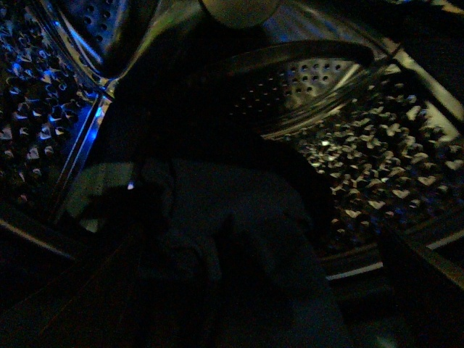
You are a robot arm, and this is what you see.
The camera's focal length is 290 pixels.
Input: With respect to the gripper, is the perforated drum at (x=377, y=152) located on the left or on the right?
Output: right
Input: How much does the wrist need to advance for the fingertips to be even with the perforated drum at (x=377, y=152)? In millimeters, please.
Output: 287 millimeters
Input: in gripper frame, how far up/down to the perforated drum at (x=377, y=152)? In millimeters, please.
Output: down 103 millimeters
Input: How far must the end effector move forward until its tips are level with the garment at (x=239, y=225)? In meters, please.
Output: 0.123 meters
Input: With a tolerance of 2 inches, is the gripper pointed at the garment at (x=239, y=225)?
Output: no
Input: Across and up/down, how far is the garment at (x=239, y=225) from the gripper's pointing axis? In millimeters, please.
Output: left 3 millimeters, down 99 millimeters
